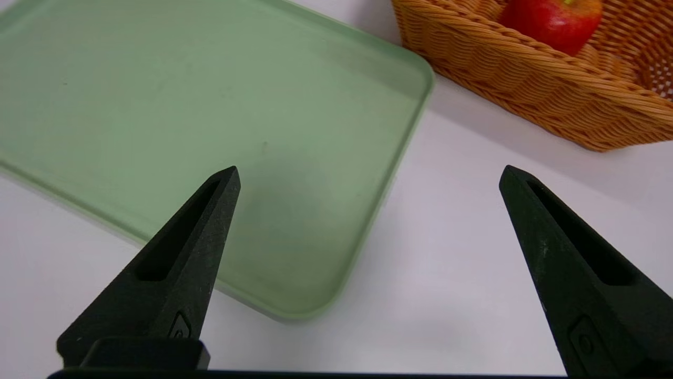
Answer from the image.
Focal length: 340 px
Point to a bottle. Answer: no bottle in this image
Where in the image do you see a bare pale green tray, and how far from the camera (in cm)? Answer: x=210, y=121, 29.0 cm
Give a pixel on the red apple, and its distance along the optical axis in cm. Answer: x=552, y=21, 27.9 cm
